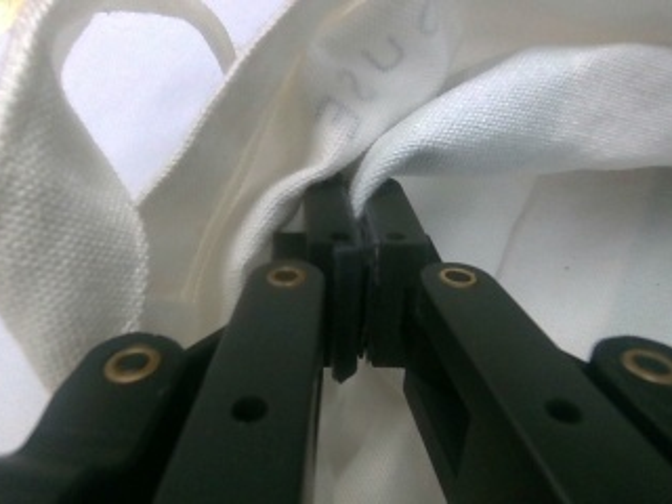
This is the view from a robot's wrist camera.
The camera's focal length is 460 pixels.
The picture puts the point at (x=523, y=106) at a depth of 0.108 metres.
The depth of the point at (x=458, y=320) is 0.070 metres.
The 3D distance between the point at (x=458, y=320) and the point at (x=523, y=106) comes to 0.063 metres.
